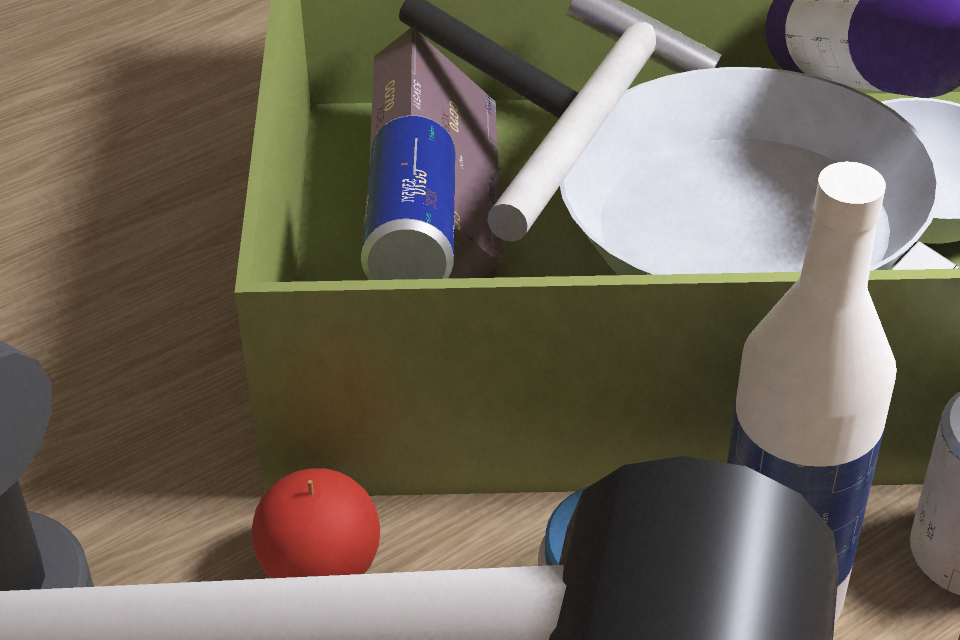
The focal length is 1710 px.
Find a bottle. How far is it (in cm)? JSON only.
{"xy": [822, 368], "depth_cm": 81.6}
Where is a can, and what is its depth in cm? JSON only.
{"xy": [410, 202], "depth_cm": 97.6}
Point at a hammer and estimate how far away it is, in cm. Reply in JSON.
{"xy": [593, 104], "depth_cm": 109.2}
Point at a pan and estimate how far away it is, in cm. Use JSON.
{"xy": [716, 161], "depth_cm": 116.1}
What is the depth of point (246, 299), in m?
0.919
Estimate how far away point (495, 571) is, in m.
0.445
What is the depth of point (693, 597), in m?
0.402
